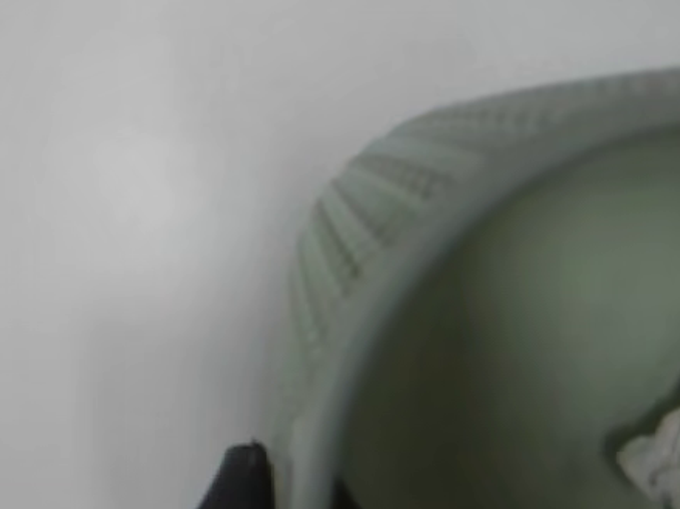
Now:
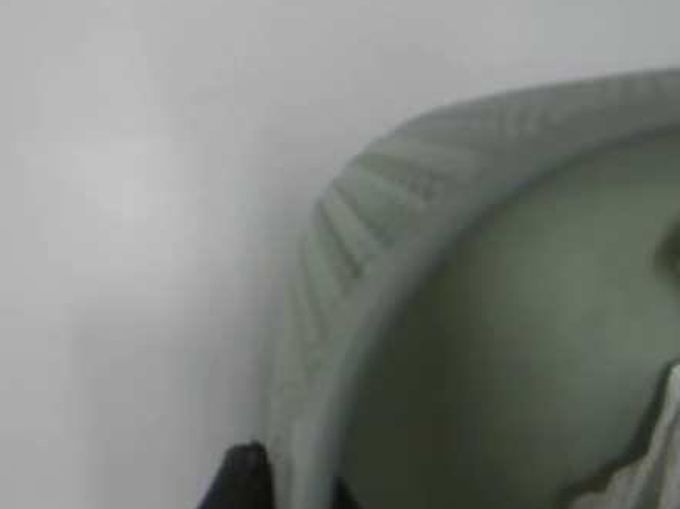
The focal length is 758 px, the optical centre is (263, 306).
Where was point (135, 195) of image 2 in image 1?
[158, 195]
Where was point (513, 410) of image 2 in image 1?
[541, 408]
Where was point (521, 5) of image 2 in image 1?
out of view
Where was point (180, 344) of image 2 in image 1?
[203, 343]
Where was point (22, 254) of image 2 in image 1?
[46, 255]
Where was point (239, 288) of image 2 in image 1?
[262, 287]
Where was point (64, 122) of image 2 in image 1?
[87, 123]
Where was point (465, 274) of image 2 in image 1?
[491, 271]
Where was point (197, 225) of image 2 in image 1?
[220, 224]
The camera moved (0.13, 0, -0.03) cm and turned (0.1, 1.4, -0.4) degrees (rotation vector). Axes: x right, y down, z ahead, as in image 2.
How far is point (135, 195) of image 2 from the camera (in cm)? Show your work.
In image 1: (158, 195)
Lens distortion: small
Without the rotation = (158, 195) rotated by (-0.1, -1.4, 0.4) degrees = (140, 195)
Shift in x = 140 - 135 = 5 px, too small to triangulate
Estimated depth ≈ 22.5 cm
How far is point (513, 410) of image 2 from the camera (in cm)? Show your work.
In image 1: (541, 408)
Lens distortion: small
Without the rotation = (541, 408) rotated by (-0.1, -1.4, 0.4) degrees = (520, 410)
Shift in x = 520 - 513 = 7 px, too small to triangulate
Estimated depth ≈ 19.1 cm
